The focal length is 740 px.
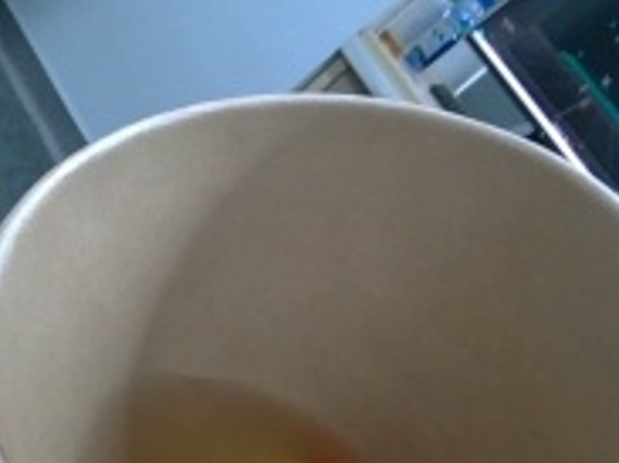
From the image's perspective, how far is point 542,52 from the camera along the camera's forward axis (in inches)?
66.67

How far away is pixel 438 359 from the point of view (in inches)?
4.59

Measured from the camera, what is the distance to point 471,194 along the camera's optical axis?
10.2cm

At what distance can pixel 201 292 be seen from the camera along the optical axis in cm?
11.3

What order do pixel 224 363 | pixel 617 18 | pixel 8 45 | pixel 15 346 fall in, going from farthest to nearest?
pixel 8 45 → pixel 617 18 → pixel 224 363 → pixel 15 346

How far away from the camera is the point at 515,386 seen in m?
0.10

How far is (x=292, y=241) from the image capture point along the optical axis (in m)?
0.12

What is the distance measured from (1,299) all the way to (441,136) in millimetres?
59

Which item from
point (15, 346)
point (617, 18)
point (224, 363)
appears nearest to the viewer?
point (15, 346)

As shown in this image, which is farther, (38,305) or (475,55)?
(475,55)

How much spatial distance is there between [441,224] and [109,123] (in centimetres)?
166.2

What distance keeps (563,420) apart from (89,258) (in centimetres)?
6.3

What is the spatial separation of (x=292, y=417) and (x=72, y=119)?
1.70 metres

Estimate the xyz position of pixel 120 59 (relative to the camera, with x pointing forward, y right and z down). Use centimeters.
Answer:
(165.8, -43.2, -39.1)

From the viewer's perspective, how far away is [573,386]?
93 mm

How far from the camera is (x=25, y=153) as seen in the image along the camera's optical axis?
160.5 cm

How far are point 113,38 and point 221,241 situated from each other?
167.1 centimetres

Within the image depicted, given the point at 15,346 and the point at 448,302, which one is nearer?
the point at 15,346

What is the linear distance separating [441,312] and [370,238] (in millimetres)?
16

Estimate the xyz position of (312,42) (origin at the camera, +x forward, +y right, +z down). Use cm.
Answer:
(147.7, 0.3, -37.3)

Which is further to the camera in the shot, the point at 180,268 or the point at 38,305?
the point at 180,268

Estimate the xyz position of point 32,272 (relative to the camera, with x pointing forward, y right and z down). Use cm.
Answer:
(8.0, -3.1, 0.5)

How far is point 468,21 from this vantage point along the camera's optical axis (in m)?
1.52
